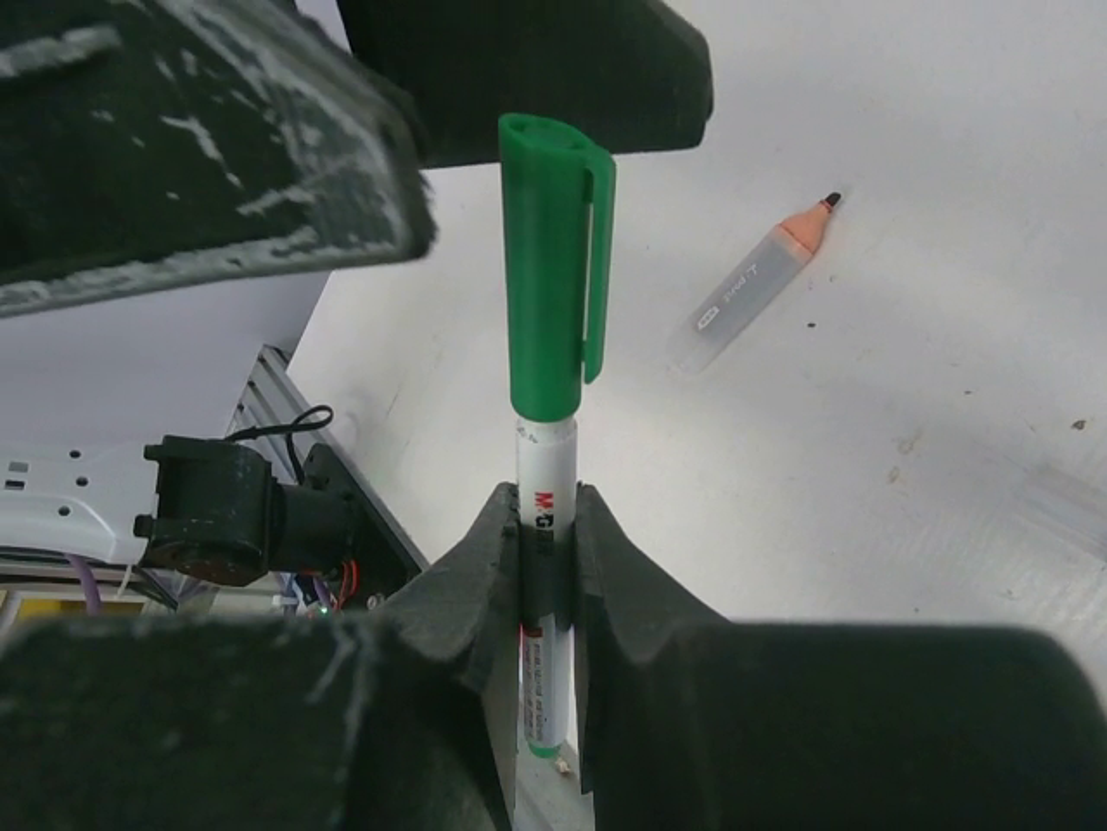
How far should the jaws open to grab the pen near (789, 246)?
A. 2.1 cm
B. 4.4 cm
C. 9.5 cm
A
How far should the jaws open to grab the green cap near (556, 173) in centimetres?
1.4 cm
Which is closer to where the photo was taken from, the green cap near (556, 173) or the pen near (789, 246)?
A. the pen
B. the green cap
B
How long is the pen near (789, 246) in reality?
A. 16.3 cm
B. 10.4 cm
B
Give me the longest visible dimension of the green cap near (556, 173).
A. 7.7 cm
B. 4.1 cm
B
